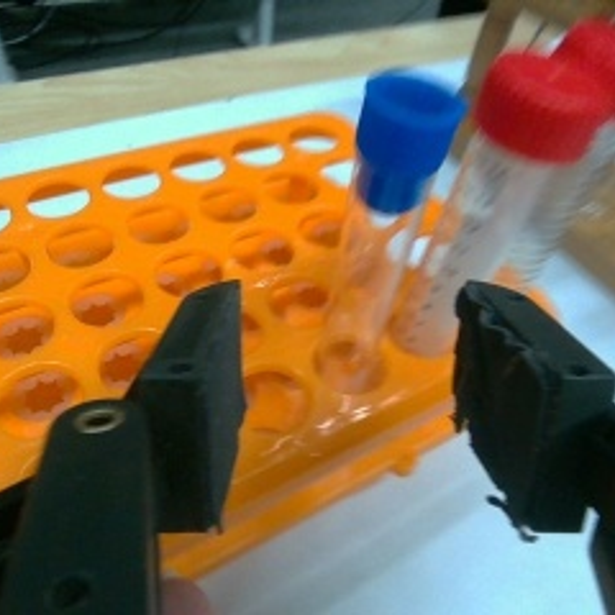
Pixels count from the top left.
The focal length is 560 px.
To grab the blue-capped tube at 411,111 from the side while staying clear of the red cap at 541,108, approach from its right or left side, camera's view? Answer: left
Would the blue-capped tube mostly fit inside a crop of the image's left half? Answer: no
